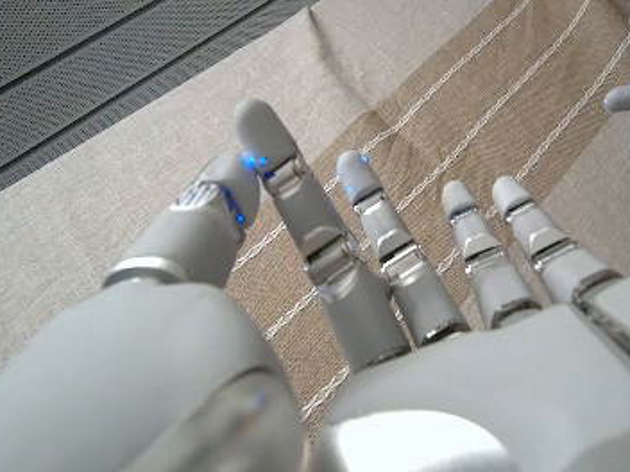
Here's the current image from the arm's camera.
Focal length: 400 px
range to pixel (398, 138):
66.4 centimetres
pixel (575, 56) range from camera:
66.8 centimetres
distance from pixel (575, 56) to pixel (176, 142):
73.5 centimetres
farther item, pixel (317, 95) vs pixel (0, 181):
pixel (0, 181)
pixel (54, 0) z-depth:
124.1 centimetres
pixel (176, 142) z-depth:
72.8 centimetres
